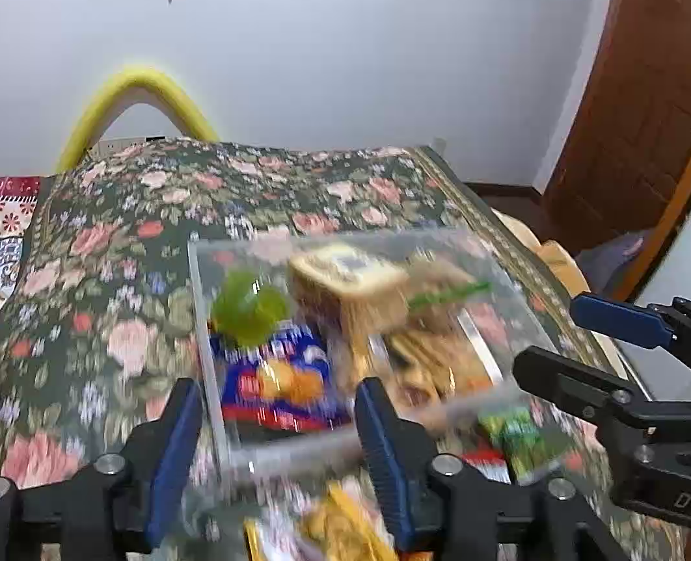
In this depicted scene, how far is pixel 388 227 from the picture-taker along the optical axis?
0.52 metres

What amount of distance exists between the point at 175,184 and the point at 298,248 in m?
0.25

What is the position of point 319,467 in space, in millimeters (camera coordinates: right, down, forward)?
(-14, 125, 246)

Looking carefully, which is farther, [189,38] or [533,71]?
[533,71]

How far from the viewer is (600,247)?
1579 mm

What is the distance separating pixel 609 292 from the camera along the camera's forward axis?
1.43 metres

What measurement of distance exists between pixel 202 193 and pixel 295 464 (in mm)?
334

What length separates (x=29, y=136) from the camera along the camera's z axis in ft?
3.17

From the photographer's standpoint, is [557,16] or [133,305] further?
[557,16]

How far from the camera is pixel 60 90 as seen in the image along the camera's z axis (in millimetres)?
933

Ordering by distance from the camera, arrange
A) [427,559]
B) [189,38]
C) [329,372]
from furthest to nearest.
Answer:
1. [189,38]
2. [329,372]
3. [427,559]

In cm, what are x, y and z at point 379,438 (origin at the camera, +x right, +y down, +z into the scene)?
(0.9, 3.7, 8.8)

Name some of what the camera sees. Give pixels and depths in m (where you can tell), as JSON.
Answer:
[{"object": "green jelly cup", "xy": [248, 309], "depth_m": 0.248}, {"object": "tan toast pack", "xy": [345, 272], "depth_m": 0.269}, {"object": "blue chip bag", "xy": [280, 387], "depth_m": 0.230}, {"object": "clear plastic bin", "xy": [207, 283]}, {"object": "wooden door", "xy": [663, 82]}]

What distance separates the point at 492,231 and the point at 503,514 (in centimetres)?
51.5

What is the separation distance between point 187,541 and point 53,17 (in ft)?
4.47

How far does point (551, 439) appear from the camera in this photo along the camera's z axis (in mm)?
295

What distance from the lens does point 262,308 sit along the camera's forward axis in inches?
9.95

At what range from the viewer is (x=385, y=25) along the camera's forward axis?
125.9 cm
